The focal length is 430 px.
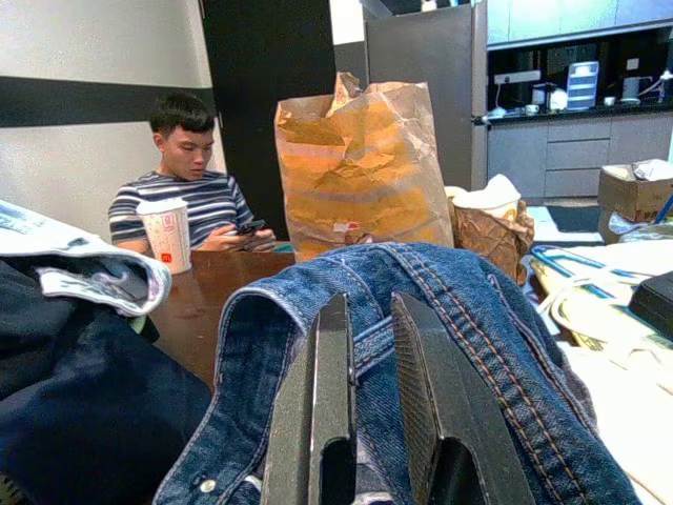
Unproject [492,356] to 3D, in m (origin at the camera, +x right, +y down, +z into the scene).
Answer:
(0.057, 0.040, 0.156)

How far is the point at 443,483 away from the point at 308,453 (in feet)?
0.08

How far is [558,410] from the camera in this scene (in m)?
0.15

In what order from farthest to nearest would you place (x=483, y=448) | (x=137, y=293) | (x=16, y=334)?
(x=137, y=293)
(x=16, y=334)
(x=483, y=448)

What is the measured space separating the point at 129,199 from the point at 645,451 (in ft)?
4.51

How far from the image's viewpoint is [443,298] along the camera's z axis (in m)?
0.17

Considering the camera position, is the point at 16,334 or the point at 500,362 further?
the point at 16,334

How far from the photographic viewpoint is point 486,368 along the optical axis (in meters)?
0.15

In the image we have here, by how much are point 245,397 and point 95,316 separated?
0.15 metres

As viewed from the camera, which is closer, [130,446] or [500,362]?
[500,362]

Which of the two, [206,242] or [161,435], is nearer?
[161,435]

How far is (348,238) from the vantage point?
409 millimetres

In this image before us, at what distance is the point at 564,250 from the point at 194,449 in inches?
19.51

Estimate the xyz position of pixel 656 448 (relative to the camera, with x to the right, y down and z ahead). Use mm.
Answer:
(165, 103, 217)

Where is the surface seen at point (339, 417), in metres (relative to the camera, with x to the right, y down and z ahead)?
(0.000, 0.027, 0.069)

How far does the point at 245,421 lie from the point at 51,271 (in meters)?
0.18

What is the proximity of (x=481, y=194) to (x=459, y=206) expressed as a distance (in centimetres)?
3.3

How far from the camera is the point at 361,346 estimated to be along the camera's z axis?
0.16 m

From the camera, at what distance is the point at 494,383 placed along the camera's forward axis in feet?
0.50

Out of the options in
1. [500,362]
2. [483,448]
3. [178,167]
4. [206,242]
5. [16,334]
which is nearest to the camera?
[483,448]

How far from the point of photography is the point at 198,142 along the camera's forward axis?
135.7 centimetres

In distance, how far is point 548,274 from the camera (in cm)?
49.2

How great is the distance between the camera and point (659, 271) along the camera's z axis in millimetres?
430
